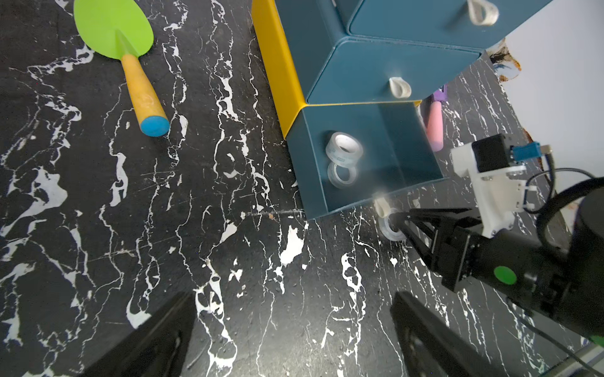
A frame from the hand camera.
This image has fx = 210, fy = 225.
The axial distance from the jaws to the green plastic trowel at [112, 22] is 24 centimeters.
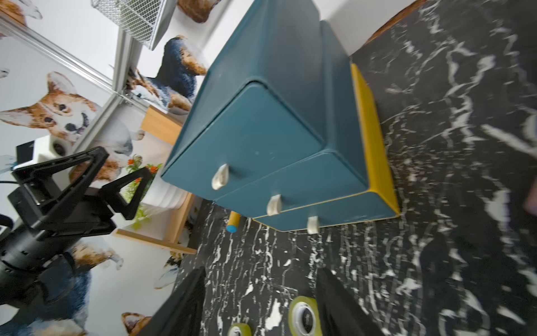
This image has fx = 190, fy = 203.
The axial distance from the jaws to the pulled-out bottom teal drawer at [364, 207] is 11 centimeters.
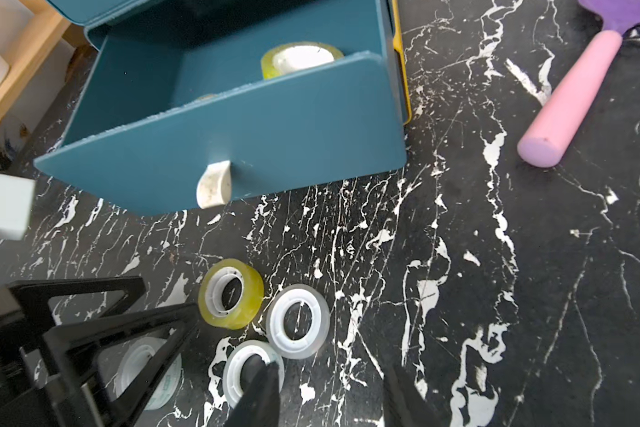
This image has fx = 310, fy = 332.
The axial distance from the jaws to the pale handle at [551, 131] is 13 centimeters.
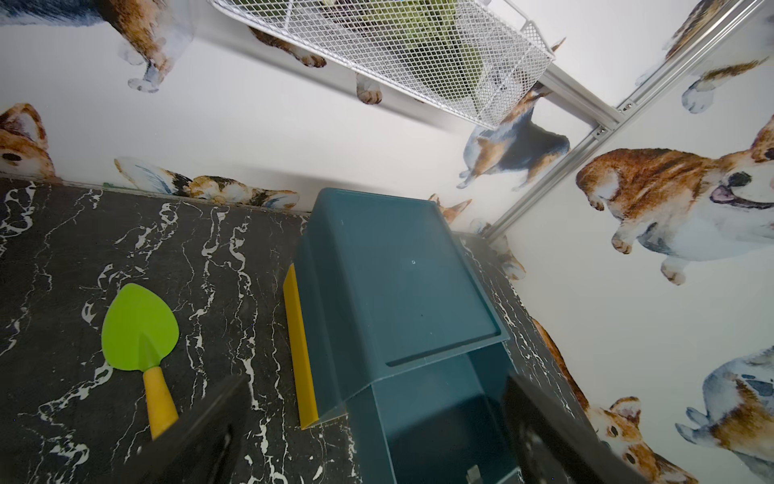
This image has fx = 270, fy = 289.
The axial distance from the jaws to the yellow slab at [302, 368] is 18 centimeters.
